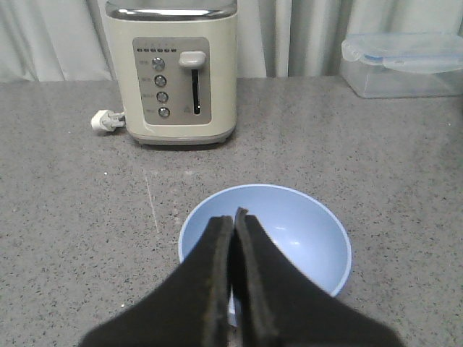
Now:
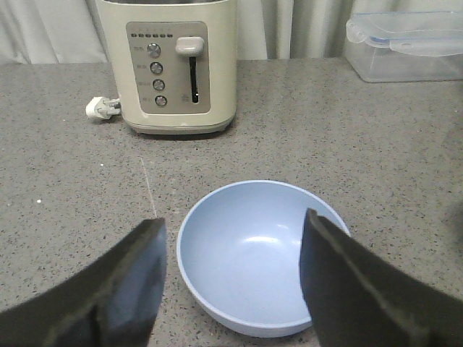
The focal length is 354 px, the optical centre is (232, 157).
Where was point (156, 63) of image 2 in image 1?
[160, 77]
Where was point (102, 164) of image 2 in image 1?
[106, 173]
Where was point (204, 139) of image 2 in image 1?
[205, 149]
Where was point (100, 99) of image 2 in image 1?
[105, 112]
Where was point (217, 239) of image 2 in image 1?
hidden
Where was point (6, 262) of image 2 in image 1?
[10, 264]
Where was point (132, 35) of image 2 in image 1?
[137, 49]
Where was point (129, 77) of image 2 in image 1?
[134, 89]
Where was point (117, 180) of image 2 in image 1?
[120, 187]
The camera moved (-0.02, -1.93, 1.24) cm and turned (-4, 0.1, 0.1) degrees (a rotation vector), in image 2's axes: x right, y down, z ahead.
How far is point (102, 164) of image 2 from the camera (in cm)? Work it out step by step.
Same point in image 1: (106, 173)
Lens distortion: small
With the camera's turn undone = (106, 173) rotated by (4, -0.1, -0.1) degrees = (105, 148)
Disparity in y = 148 - 164 = -16 px
Pixels from centre = 148 - 157 = -9 px
Depth = (focal length × move down - pixels from centre × move ahead) / disparity = (354 × (-1.93) - (-9) × 1.24) / (-16) = (-683.22 - (-11.16)) / (-16) = -672.06 / (-16) = 42.0 cm
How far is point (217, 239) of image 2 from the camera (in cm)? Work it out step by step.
Same point in image 1: hidden, so can't triangulate
Depth ≈ 31.6 cm
